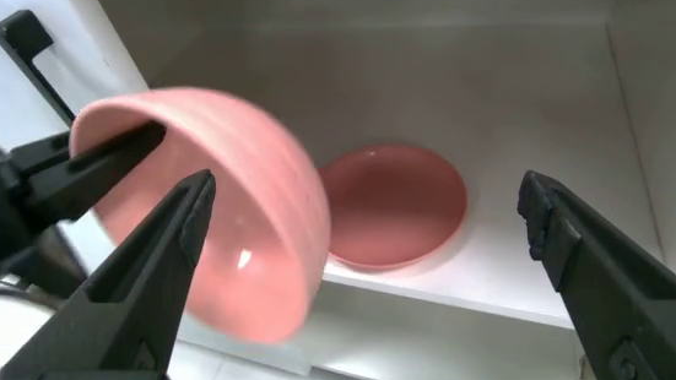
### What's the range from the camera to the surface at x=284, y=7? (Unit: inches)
I'd estimate 25.6 in.

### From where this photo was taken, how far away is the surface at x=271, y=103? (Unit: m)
Approximately 0.565 m.

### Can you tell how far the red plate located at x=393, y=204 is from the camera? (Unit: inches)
Around 15.6 in.

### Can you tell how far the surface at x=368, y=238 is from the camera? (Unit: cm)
Looks like 37.7 cm.

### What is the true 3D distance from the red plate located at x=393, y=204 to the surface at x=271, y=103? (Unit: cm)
Straight line: 26.2 cm.

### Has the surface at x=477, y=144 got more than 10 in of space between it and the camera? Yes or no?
yes

